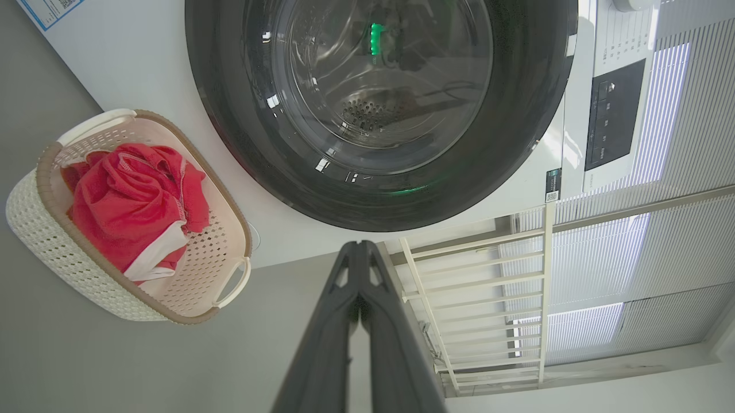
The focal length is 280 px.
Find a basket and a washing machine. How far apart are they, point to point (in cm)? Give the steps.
Basket: pixel (177, 299), depth ≈ 47.1 cm
Washing machine: pixel (391, 119), depth ≈ 46.1 cm
Difference in the image plane ≈ 47.9 cm
Depth difference = 47.1 - 46.1 = 1.0 cm
Distance = √(difference in the image plane² + depth difference²) = √(47.9² + 1.0²) = 47.9 cm
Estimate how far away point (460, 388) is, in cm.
264.5
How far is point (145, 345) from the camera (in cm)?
44.6
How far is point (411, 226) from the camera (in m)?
0.493
